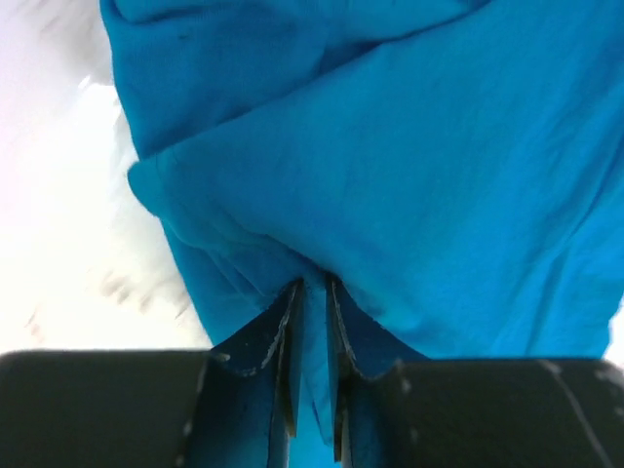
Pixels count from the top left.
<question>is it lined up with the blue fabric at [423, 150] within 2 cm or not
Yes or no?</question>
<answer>No</answer>
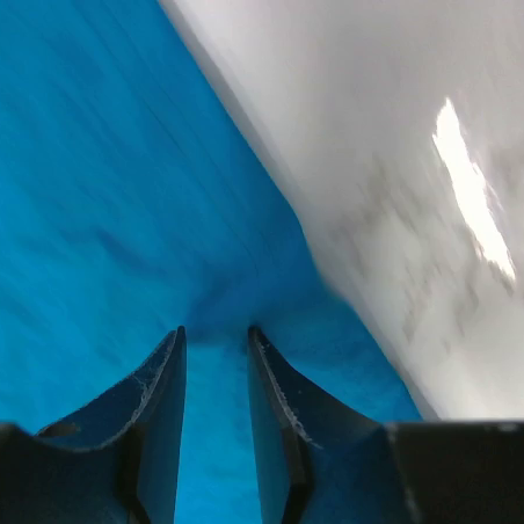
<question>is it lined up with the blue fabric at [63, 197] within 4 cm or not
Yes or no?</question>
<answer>No</answer>
